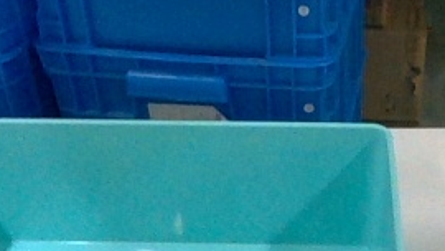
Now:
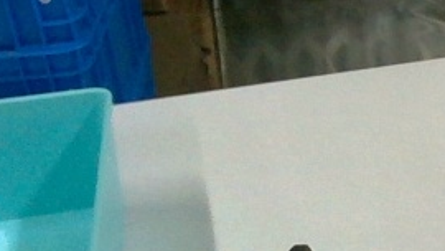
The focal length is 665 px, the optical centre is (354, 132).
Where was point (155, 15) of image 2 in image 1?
[373, 29]
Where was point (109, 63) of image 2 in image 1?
[340, 78]
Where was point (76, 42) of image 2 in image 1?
[324, 58]
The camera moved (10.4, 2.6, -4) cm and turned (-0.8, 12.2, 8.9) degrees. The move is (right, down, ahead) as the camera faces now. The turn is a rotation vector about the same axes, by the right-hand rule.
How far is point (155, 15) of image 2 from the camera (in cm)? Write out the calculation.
In image 1: (373, 29)
Lens distortion: small
With the camera's turn undone = (373, 29) rotated by (0.8, -12.2, -8.9) degrees = (213, 27)
Parallax in x = 213 − 155 = 58 px
Pixels from centre = 213 − 354 = -141 px
Depth = (focal length × move right − pixels from centre × move ahead) / parallax = (665 × 10.4 − (-141) × (-4)) / 58 = (6916 − 564) / 58 = 6352 / 58 = 109.5 cm
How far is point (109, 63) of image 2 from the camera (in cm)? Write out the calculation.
In image 1: (340, 78)
Lens distortion: small
With the camera's turn undone = (340, 78) rotated by (0.8, -12.2, -8.9) degrees = (187, 81)
Parallax in x = 187 − 109 = 78 px
Pixels from centre = 187 − 354 = -167 px
Depth = (focal length × move right − pixels from centre × move ahead) / parallax = (665 × 10.4 − (-167) × (-4)) / 78 = (6916 − 668) / 78 = 6248 / 78 = 80.1 cm
